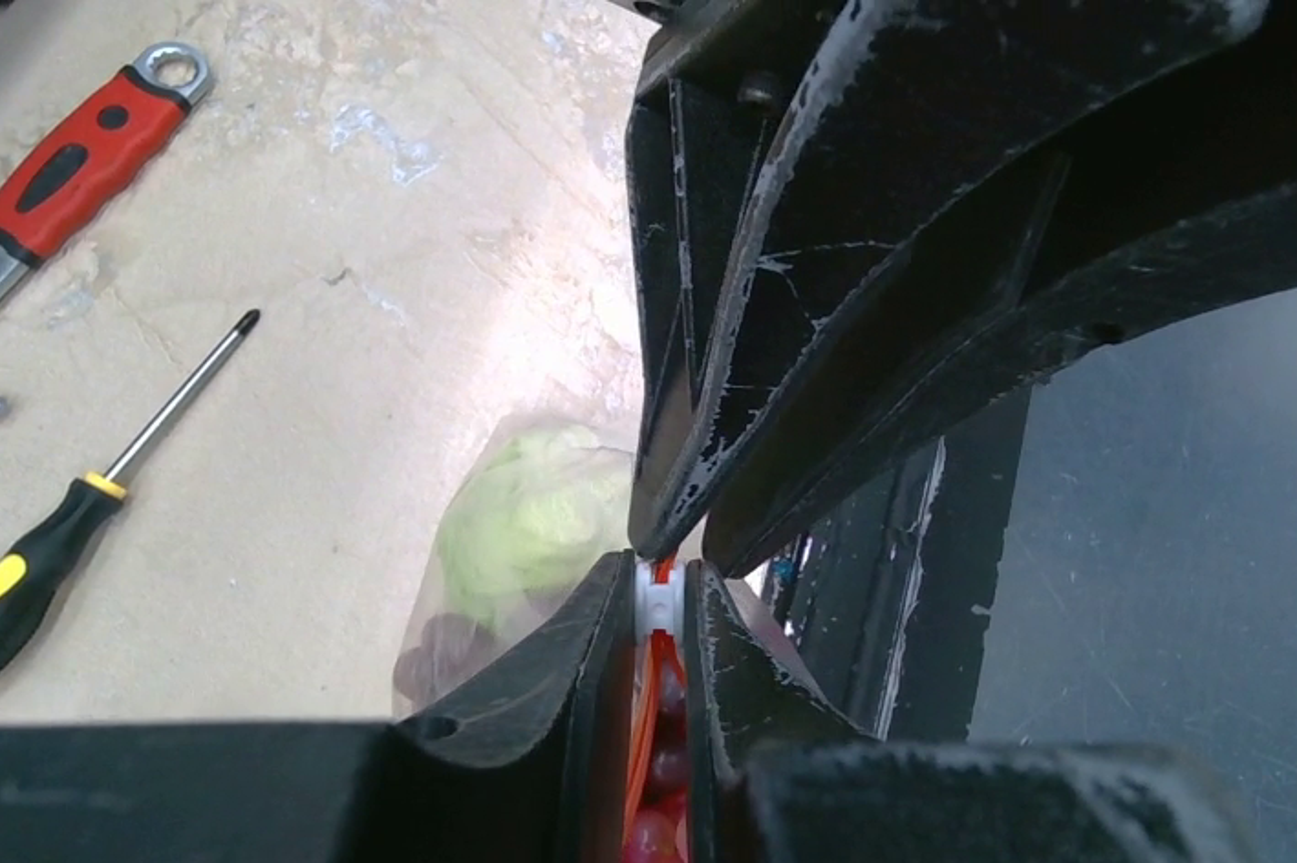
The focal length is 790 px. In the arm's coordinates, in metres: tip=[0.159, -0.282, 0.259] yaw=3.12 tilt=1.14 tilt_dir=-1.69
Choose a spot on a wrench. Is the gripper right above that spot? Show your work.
Wrench: at (42, 174)
Where the gripper would land: (576, 634)
Gap right in the image ≈ -0.253 m
Gap up in the image ≈ 0.200 m
Image right, in the arm's axes = (cos(yaw), sin(yaw)) = (cos(3.12), sin(3.12)) = (-1.000, 0.022)
Image up, in the arm's axes = (-sin(yaw), cos(yaw)) = (-0.022, -1.000)
Move = gap right × image right + gap up × image up = -0.253 × (-1.000, 0.022) + 0.200 × (-0.022, -1.000) = (0.249, -0.206) m
Goal = tip + move = (0.159, -0.282) + (0.249, -0.206) = (0.408, -0.488) m
Distance to move = √(0.249² + (-0.206)²) = 0.323 m
Lined up (within 0.02 m)? 0.323 ≥ 0.02, so no
